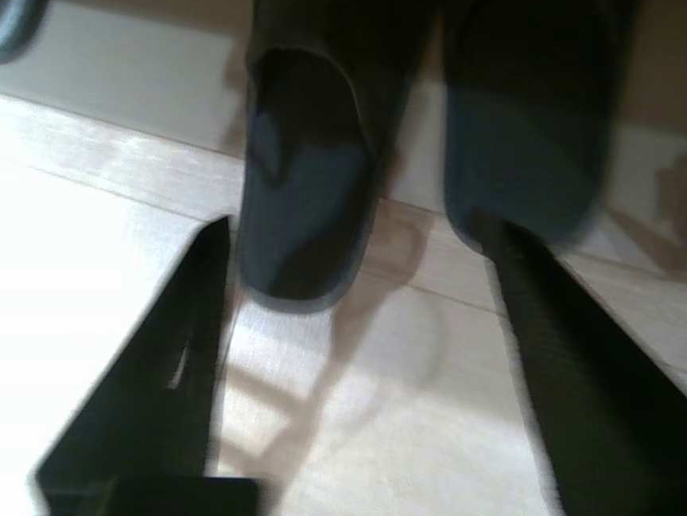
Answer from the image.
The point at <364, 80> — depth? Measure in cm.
27.0
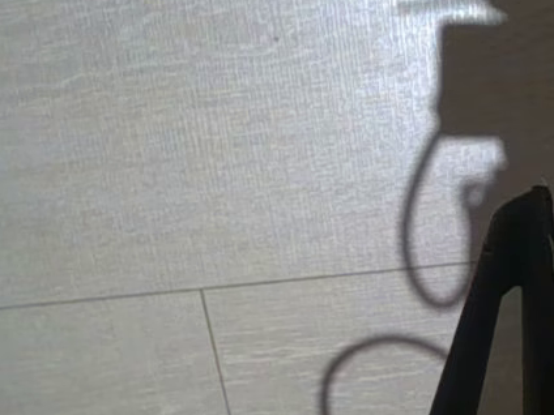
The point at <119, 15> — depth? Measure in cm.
48.4
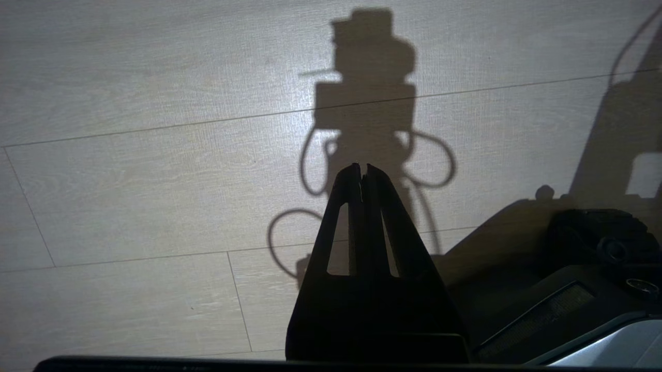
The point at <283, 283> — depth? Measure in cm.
53.1
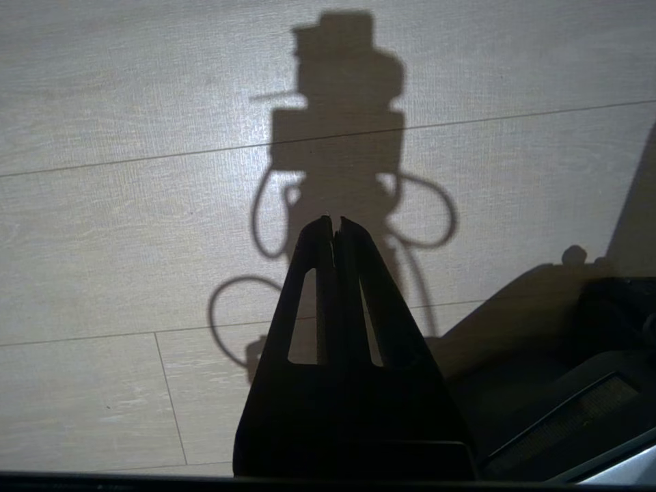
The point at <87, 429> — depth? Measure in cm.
53.4
